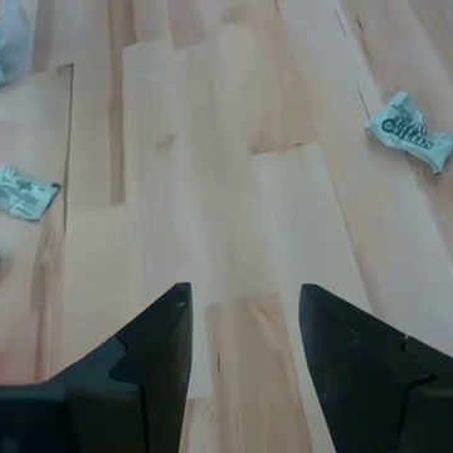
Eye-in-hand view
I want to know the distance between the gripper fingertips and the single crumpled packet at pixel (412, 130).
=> About 18.6 centimetres.
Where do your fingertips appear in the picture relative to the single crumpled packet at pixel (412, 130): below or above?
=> Below.
